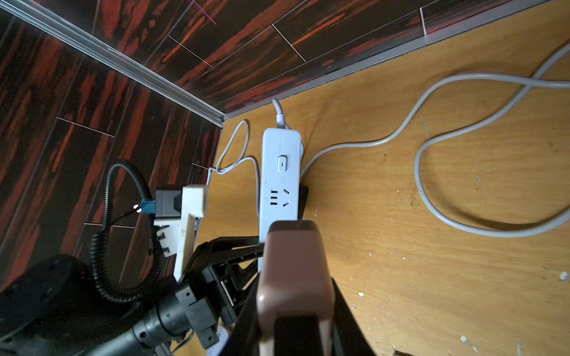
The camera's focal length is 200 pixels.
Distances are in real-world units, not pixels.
For the log: distance between pixel 301,326 and pixel 233,166?
Answer: around 0.583 m
Judge whether pixel 475,155 lies more than 0.53 m away from the camera. (Y/N)
Answer: N
From this vantage point, how far off is pixel 254,122?
Answer: around 0.611 m
Which one is deeper in the image, pixel 160,127 or pixel 301,326?
Answer: pixel 160,127
Kindly provide the distance between pixel 475,155 and pixel 369,319.
Answer: around 0.254 m
Distance of pixel 153,153 from camera < 0.45 m? (Y/N)
Answer: N
Work out how far pixel 233,166 is from the camera's viewpoint.
Answer: around 0.615 m
Are the camera and pixel 369,319 separated by more than 0.7 m? (Y/N)
Answer: N
